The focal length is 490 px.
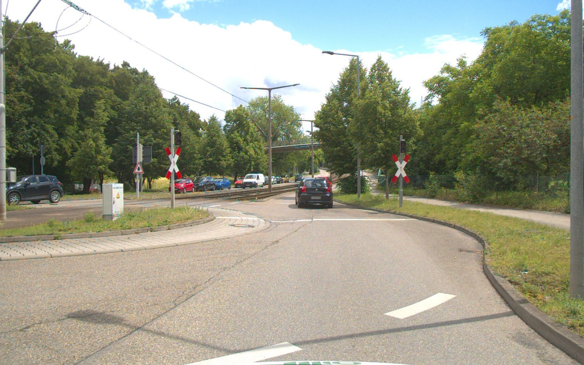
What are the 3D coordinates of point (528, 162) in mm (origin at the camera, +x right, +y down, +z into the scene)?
(10019, -687, 21276)

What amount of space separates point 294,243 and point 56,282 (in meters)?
5.44

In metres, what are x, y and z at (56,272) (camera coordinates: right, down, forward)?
(-3.81, 1.40, 7.78)

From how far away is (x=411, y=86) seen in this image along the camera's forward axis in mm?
26052

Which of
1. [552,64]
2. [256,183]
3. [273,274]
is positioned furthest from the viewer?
[256,183]

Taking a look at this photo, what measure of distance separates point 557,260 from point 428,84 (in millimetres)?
27044

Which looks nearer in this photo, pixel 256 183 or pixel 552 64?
pixel 552 64

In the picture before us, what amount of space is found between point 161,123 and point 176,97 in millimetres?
25059

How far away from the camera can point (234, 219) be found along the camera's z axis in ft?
55.6

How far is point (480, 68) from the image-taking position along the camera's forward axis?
101 ft

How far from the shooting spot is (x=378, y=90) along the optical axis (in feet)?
84.8

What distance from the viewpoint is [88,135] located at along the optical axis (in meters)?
46.8

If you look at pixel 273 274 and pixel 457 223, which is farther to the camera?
pixel 457 223

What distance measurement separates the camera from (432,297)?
665 centimetres

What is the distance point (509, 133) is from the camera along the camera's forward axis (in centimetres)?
2203

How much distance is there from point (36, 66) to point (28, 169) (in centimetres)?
1406

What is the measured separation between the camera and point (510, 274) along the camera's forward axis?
7.40m

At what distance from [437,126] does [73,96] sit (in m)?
31.3

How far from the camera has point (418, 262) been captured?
9196 millimetres

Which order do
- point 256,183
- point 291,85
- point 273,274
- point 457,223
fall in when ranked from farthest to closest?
point 256,183
point 291,85
point 457,223
point 273,274

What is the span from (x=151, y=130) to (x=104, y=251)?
144 feet

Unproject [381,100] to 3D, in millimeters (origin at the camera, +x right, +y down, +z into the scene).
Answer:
(4508, -3992, 26153)

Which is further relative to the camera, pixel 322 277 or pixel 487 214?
pixel 487 214
